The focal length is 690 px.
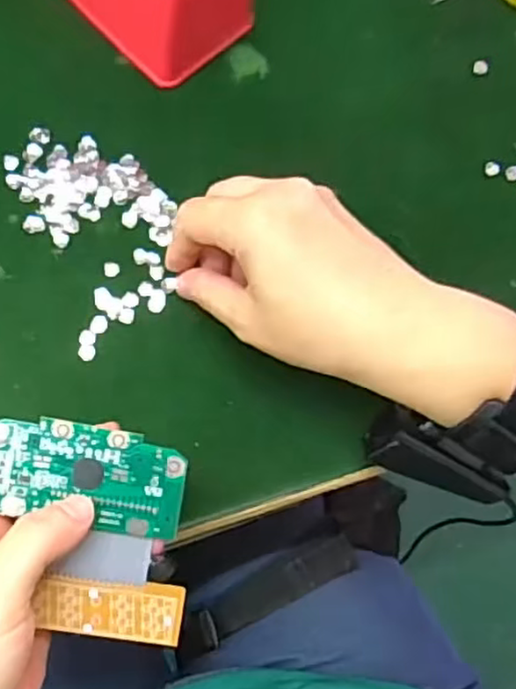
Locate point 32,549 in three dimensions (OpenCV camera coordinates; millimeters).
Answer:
(-85, 77, 241)

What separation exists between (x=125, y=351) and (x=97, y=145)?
117 millimetres

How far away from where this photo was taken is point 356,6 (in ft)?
1.457

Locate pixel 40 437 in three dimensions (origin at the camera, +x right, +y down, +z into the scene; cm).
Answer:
(-9.1, 3.9, 27.5)

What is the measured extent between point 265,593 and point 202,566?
1.90 inches

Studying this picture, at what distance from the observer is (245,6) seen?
0.406 m

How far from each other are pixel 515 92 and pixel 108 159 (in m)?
0.245

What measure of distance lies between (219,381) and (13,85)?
0.201m

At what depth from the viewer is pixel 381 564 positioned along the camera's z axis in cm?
49.9

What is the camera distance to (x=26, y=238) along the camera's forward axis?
36.8 centimetres

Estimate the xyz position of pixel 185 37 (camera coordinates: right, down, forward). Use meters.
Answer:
(-0.041, -0.156, 0.386)

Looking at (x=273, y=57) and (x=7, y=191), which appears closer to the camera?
(x=7, y=191)

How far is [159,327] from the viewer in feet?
1.212

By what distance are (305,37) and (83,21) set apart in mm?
126

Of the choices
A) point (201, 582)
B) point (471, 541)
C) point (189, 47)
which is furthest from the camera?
point (471, 541)

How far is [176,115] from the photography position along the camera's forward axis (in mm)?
409

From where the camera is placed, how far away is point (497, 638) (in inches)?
43.23

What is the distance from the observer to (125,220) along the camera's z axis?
38.2 centimetres

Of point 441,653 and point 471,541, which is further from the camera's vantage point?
point 471,541

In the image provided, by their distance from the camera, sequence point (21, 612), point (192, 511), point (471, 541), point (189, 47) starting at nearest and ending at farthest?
1. point (21, 612)
2. point (192, 511)
3. point (189, 47)
4. point (471, 541)

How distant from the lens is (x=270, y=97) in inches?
16.62

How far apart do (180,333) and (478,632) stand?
38.43 inches

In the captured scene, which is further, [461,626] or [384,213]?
[461,626]
